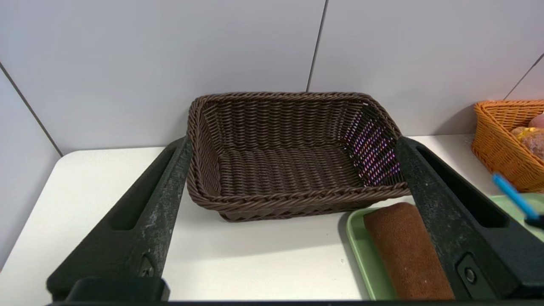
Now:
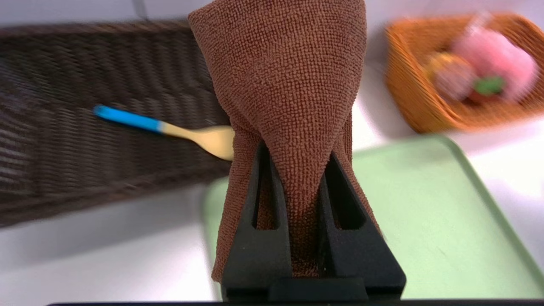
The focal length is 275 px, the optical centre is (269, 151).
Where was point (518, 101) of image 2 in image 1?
out of view
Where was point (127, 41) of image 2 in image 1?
[294, 104]
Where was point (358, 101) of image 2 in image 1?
[452, 163]
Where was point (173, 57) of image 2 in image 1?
[318, 118]
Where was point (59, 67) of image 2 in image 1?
[245, 120]
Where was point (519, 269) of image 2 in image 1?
out of view
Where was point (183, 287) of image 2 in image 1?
[337, 292]
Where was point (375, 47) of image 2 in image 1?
[462, 121]
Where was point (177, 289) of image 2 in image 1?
[332, 293]
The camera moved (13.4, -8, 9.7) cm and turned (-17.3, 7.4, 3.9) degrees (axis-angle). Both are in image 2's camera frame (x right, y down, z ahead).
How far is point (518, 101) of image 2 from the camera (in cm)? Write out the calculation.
Same point in image 1: out of view, so can't triangulate
Depth: about 43.1 cm
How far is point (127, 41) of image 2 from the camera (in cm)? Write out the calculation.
Same point in image 1: (294, 104)
Lens distortion: small
With the camera's turn undone = (294, 104) rotated by (17.3, -7.4, -3.9) degrees = (252, 11)
Disparity in x = 252 - 127 = 125 px
Pixels from centre = 252 - 269 = -17 px
Depth = (focal length * move right - pixels from centre * move ahead) / disparity = (275 * 13.4 - (-17) * 9.7) / 125 = (3685 - (-164.9)) / 125 = 3849.9 / 125 = 30.8 cm
